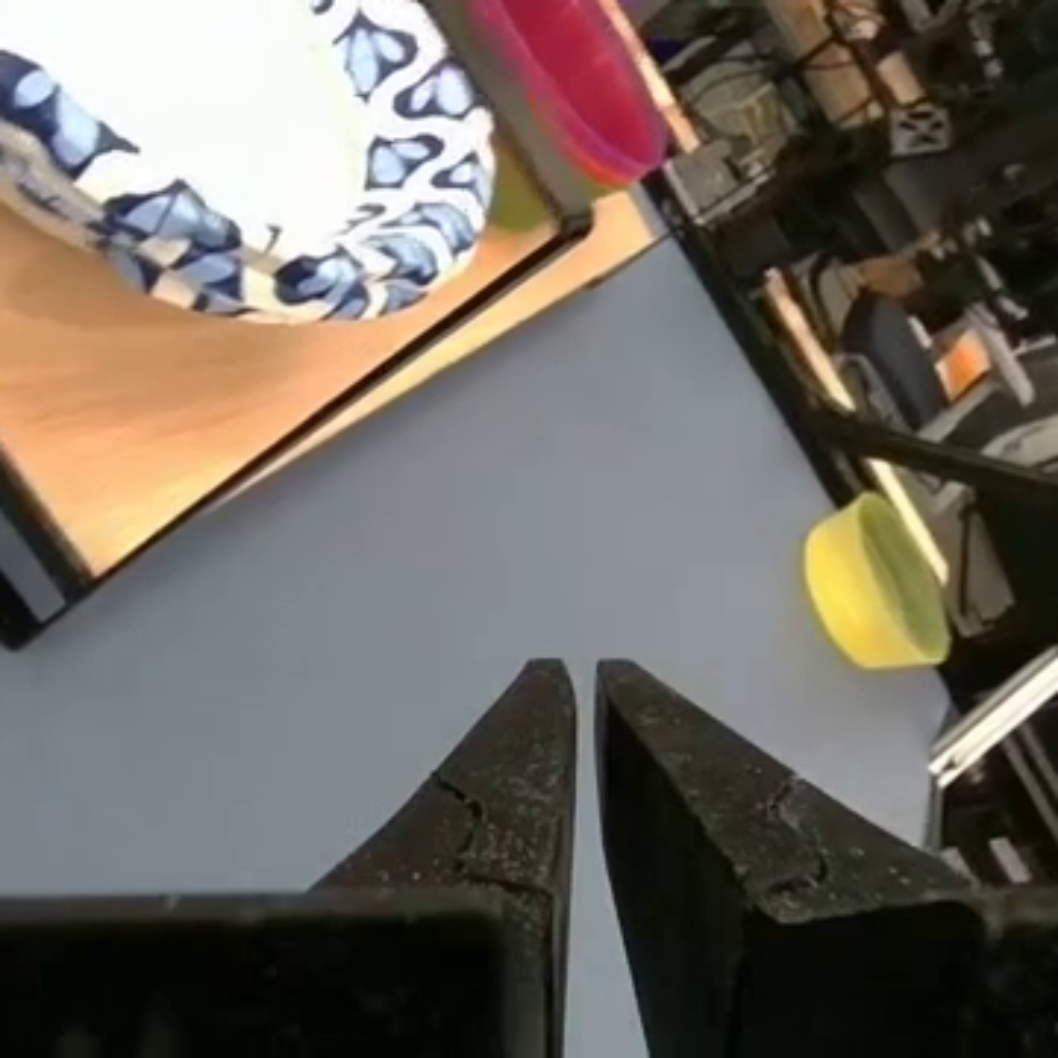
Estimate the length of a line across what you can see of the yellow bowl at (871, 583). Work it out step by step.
True size ~ 11.4 cm
Opposite edges: (835, 511), (913, 667)
Size in pixels = sqrt((913 - 835)**2 + (667 - 511)**2) = 174 px
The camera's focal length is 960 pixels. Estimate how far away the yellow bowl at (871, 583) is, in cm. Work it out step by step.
Distance from the camera = focal length * true size / size in pixels = 960 * 11.4 / 174 = 62.9 cm
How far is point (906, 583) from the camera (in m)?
0.679
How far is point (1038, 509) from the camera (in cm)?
73.0
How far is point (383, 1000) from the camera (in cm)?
3.6
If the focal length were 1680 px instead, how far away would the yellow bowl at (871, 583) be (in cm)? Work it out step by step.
Distance from the camera = focal length * true size / size in pixels = 1680 * 11.4 / 174 = 110.1 cm
